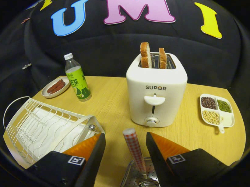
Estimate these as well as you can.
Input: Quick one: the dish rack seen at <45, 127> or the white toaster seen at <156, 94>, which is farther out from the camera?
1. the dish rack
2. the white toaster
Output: 1.
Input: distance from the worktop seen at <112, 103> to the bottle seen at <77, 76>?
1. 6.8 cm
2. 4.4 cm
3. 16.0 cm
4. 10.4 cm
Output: 3.
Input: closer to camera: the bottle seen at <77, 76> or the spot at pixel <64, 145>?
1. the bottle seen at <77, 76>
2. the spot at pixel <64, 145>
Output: 2.
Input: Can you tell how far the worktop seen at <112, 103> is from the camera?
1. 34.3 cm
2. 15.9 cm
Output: 1.
